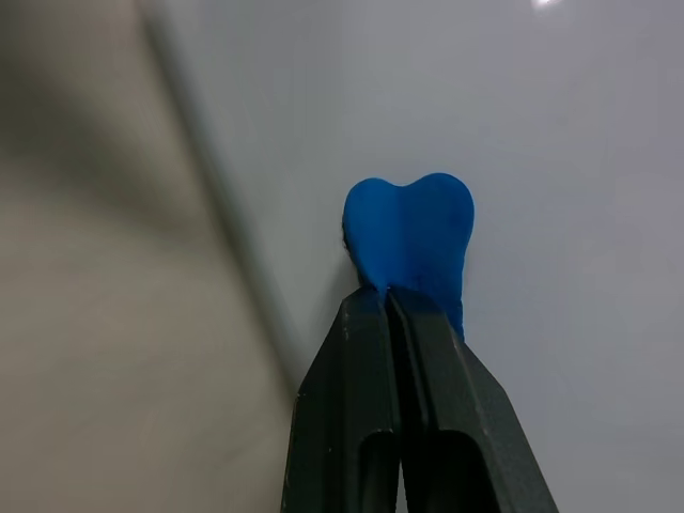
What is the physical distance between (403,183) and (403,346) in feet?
0.218

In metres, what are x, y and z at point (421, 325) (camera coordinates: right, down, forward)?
(0.015, 0.012, 0.073)

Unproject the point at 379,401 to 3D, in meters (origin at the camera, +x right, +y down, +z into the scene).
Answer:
(0.006, 0.021, 0.061)

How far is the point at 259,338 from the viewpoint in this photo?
5.41 inches

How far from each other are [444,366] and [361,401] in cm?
1.5

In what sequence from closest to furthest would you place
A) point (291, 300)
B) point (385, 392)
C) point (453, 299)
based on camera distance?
1. point (385, 392)
2. point (453, 299)
3. point (291, 300)

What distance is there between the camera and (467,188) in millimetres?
116

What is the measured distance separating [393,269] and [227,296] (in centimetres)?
6.2

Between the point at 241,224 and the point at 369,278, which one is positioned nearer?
the point at 369,278

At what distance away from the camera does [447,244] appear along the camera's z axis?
0.108 m

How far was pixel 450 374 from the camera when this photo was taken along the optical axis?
0.065 m

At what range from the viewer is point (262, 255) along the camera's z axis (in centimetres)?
14.0

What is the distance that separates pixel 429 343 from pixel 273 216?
3.30 inches

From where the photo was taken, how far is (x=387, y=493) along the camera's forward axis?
0.062m

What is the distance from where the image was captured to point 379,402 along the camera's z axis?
0.201 feet

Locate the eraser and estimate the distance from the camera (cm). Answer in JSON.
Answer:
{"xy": [412, 230], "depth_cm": 11.0}

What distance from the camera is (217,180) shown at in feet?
0.485

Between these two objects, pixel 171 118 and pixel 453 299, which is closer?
pixel 453 299
